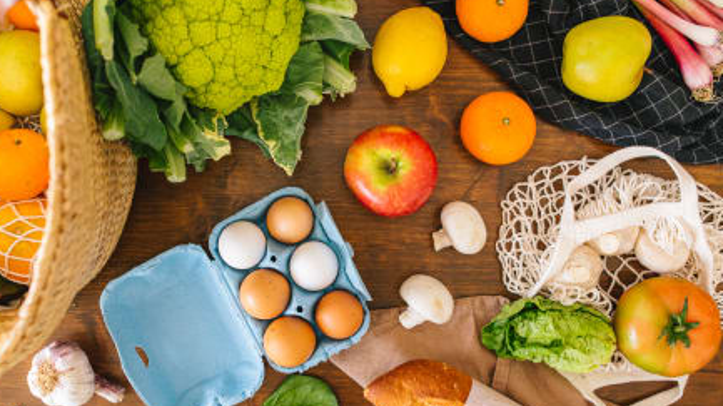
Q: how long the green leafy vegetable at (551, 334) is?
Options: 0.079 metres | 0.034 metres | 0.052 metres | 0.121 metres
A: 0.121 metres
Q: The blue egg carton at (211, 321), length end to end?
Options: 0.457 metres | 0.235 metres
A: 0.235 metres
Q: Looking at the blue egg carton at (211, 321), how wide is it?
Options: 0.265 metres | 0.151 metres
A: 0.151 metres
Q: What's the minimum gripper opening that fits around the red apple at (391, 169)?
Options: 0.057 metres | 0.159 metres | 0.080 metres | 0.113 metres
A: 0.080 metres
